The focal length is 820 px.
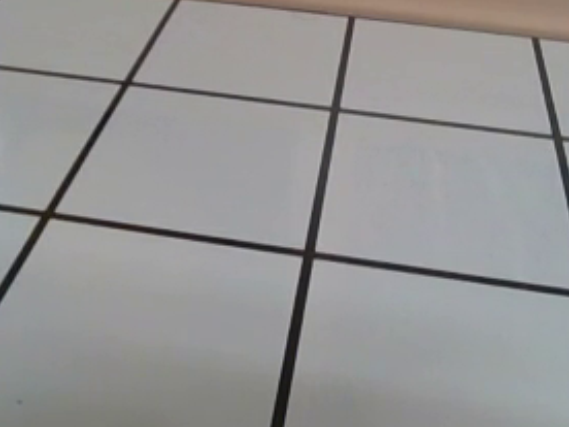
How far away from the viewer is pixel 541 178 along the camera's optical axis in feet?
1.14

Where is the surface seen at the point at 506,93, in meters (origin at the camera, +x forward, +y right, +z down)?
(0.400, 0.108, -0.059)

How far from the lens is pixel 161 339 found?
0.27 metres

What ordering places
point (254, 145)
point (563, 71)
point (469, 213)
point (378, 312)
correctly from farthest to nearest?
point (563, 71), point (254, 145), point (469, 213), point (378, 312)

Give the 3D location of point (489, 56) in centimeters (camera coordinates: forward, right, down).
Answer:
(42.8, 10.8, -8.3)

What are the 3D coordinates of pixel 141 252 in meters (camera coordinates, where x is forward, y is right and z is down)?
(0.296, -0.052, 0.014)

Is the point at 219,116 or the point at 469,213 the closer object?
the point at 469,213

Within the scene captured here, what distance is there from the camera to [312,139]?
0.36 meters

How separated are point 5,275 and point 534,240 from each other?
0.640 ft

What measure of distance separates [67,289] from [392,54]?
22.4 centimetres

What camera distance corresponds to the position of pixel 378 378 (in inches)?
10.20

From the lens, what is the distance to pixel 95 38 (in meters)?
0.42

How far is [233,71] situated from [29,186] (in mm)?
126

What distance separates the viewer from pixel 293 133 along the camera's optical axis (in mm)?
362

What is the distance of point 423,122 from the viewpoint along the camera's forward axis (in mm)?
374

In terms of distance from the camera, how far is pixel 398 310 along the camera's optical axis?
0.28 m

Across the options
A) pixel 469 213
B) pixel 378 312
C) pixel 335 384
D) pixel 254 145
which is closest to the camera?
pixel 335 384

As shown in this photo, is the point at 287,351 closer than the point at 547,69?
Yes

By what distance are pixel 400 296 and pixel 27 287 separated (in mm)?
129

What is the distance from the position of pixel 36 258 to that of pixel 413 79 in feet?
0.69

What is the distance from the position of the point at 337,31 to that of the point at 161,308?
0.22m

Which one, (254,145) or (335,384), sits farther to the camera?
(254,145)

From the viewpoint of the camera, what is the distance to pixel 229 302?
28.0 centimetres
